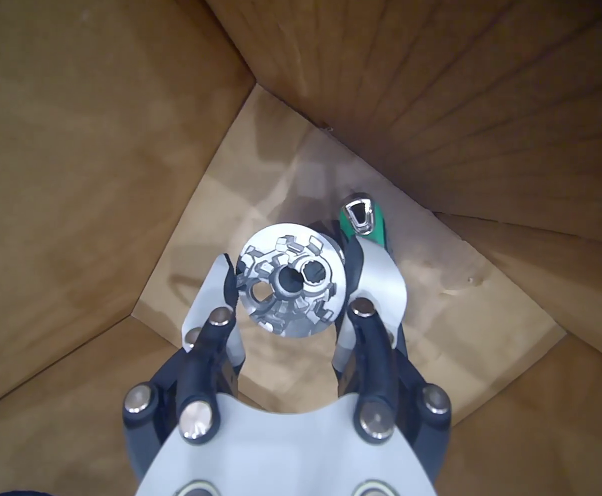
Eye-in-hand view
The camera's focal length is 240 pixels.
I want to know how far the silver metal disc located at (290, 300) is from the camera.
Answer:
Somewhere near 11.6 cm.
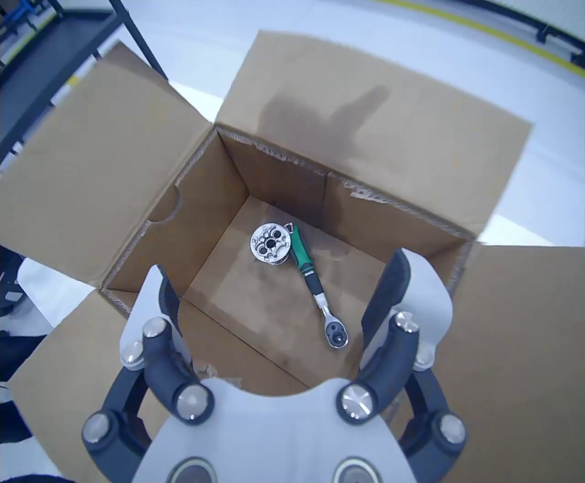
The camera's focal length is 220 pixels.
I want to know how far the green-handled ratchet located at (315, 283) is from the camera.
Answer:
Somewhere near 32.9 cm.
